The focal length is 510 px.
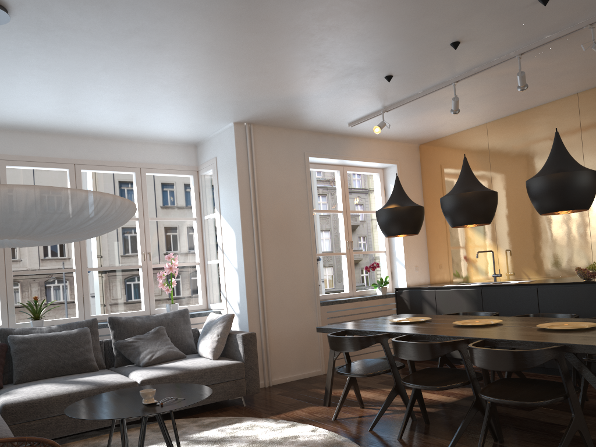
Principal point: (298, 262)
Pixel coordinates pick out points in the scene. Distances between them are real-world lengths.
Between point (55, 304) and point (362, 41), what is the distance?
5629cm

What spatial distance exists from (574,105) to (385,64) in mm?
2433

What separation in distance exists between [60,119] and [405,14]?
3343mm

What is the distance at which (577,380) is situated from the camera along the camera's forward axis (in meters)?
3.83

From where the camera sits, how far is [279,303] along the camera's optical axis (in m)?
5.57

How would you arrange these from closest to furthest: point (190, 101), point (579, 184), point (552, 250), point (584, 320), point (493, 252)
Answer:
1. point (579, 184)
2. point (584, 320)
3. point (190, 101)
4. point (552, 250)
5. point (493, 252)

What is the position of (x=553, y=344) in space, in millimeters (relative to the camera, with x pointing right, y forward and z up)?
(1375, 2766, -444)

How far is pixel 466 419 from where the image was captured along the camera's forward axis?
3.17 metres

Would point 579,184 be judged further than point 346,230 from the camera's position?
No

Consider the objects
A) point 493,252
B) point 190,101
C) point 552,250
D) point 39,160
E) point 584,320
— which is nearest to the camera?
point 584,320

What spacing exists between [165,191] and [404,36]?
175ft

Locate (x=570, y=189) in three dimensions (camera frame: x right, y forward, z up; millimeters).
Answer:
(1631, 3078, 435)

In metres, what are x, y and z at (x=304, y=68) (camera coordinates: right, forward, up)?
(0.05, 4.12, 1.55)

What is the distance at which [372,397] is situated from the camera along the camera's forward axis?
4.60 m

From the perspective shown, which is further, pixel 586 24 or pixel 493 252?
pixel 493 252

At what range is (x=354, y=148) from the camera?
634cm

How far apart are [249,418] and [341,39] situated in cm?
298

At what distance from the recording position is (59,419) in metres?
3.74

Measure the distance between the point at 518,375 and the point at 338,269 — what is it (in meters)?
56.1

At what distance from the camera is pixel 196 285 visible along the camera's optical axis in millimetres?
54212

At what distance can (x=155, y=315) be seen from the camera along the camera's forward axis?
518cm

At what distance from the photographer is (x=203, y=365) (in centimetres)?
450

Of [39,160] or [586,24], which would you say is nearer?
[586,24]
